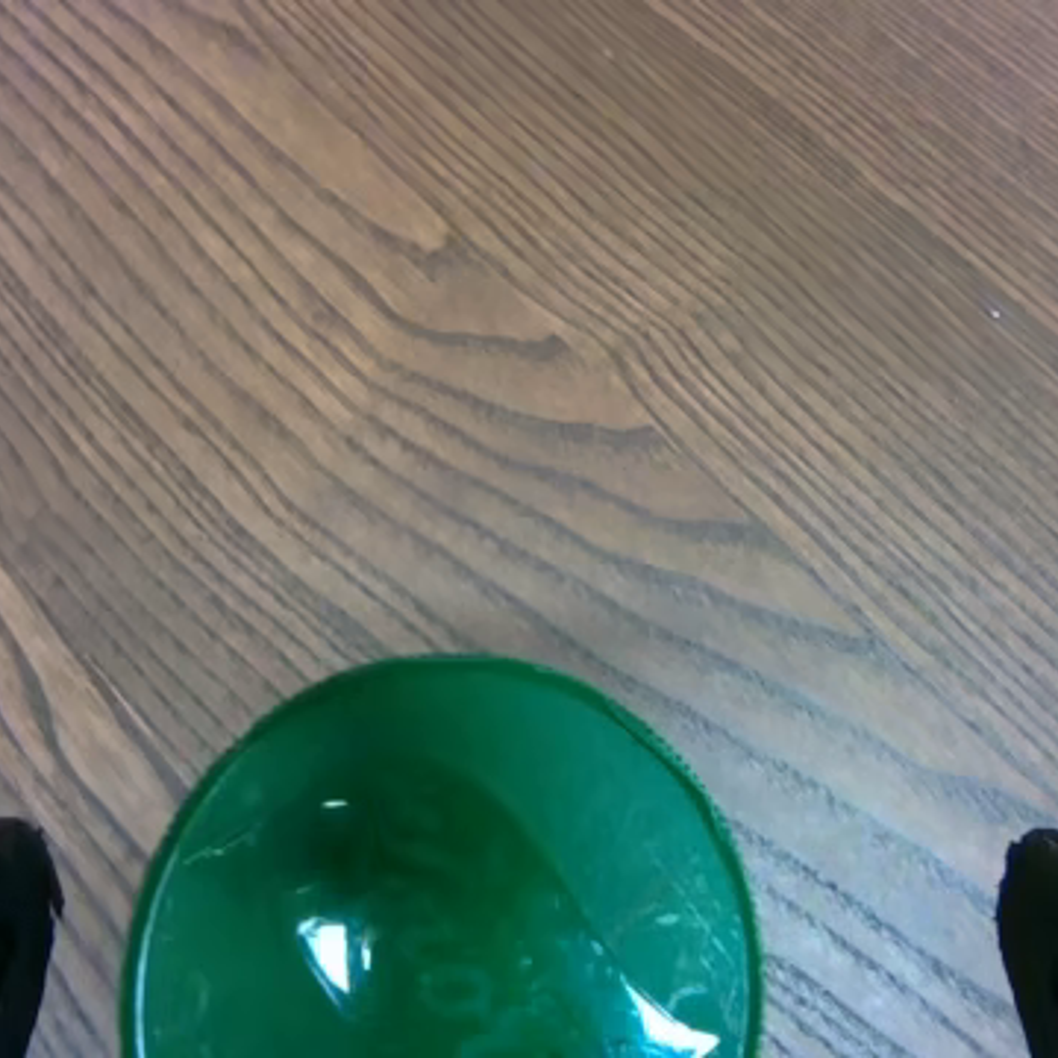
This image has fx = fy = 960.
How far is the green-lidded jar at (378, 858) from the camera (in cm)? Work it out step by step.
Actual span ≈ 6.1 cm
Edge pixels: (154, 858), (739, 858)
Apparent span = 739 − 154 = 585 px
Distance from the camera = focal length × actual span ÷ apparent span = 960 × 6.1 ÷ 585 = 10.0 cm
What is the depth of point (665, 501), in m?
0.206
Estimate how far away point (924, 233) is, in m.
0.234
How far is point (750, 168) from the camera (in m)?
0.238
